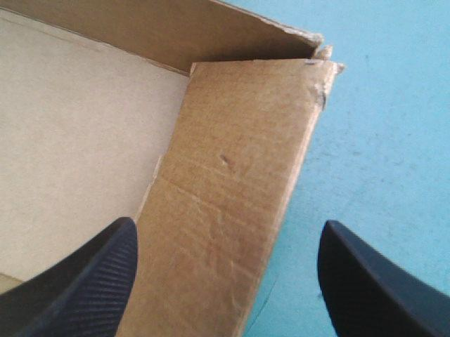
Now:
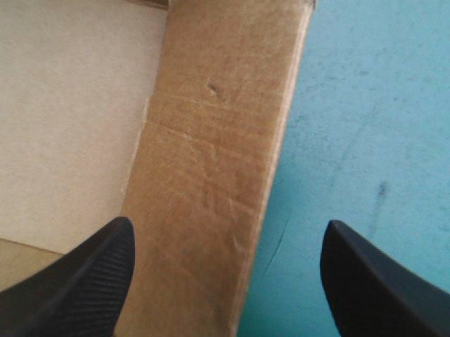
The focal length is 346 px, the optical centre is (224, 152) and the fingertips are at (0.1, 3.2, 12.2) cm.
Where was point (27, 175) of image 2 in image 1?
[30, 212]
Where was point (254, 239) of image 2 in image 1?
[250, 299]
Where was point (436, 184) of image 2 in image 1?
[414, 263]
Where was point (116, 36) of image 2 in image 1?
[133, 92]
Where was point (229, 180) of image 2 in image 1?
[232, 244]
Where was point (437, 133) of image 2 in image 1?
[418, 216]
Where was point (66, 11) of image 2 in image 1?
[89, 63]
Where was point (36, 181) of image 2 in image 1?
[37, 219]
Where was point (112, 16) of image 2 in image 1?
[132, 74]
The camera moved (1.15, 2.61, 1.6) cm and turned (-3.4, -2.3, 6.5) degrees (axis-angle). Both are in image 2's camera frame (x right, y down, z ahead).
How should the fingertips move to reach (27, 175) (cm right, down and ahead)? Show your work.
Same point in image 1: (30, 212)
Lens distortion: small
With the camera's turn undone = (30, 212) rotated by (3.4, 2.3, -6.5) degrees = (56, 210)
Parallax in y = 210 - 175 = 35 px
Pixels from centre = 210 - 152 = 58 px
Depth = (focal length * move down - pixels from centre * move ahead) / parallax = (346 * 2.61 - 58 * 1.6) / 35 = (903.06 - 92.8) / 35 = 810.26 / 35 = 23.2 cm
Right of the camera ~ -13.0 cm
Down from the camera ~ 1.6 cm
From the fingertips = (right, down, depth) - fingertips = (-13.0, 1.6, 23.2) - (0.1, 3.2, 12.2) = (-13.1, -1.6, 11.0) cm
Between the fingers? no
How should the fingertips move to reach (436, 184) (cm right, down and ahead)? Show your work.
Same point in image 1: (414, 263)
Lens distortion: small
With the camera's turn undone = (414, 263) rotated by (3.4, 2.3, -6.5) degrees = (440, 220)
Parallax in y = 220 - 184 = 36 px
Pixels from centre = 220 - 152 = 68 px
Depth = (focal length * move down - pixels from centre * move ahead) / parallax = (346 * 2.61 - 68 * 1.6) / 36 = (903.06 - 108.8) / 36 = 794.26 / 36 = 22.1 cm
Right of the camera = (x - centre x) * depth / focal length = (436 - 224) * 22.1 / 346 = 13.5 cm
Down from the camera = (y - centre y) * depth / focal length = (184 - 152) * 22.1 / 346 = 2.0 cm
From the fingertips = (right, down, depth) - fingertips = (13.5, 2.0, 22.1) - (0.1, 3.2, 12.2) = (13.4, -1.2, 9.9) cm
Between the fingers? no
